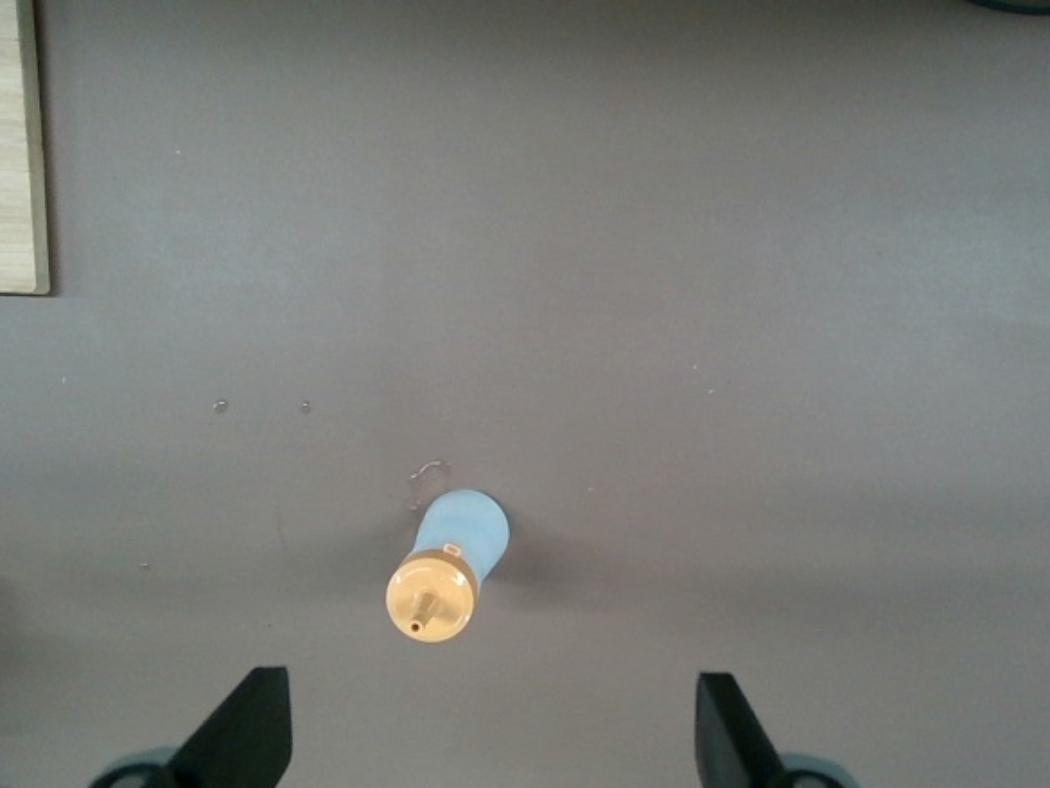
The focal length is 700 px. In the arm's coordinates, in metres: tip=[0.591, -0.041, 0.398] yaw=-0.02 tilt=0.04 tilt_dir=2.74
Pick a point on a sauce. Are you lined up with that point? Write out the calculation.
Sauce: pixel (451, 569)
Spot straight below the gripper: (543, 456)
Offset right in the picture ≈ -0.052 m
Offset up in the picture ≈ -0.045 m
Picture right, in the arm's axes = (cos(yaw), sin(yaw)) = (cos(-0.02), sin(-0.02)) = (1.000, -0.020)
Picture up, in the arm's axes = (-sin(yaw), cos(yaw)) = (0.020, 1.000)
Move = offset right · picture right + offset up · picture up = -0.052 · (1.000, -0.020) + (-0.045) · (0.020, 1.000) = (-0.053, -0.044) m
New position = tip + move = (0.591, -0.041) + (-0.053, -0.044) = (0.538, -0.085) m
Distance to move = √((-0.053)² + (-0.044)²) = 0.069 m
Lined up (within 0.02 m)? 0.069 ≥ 0.02, so no
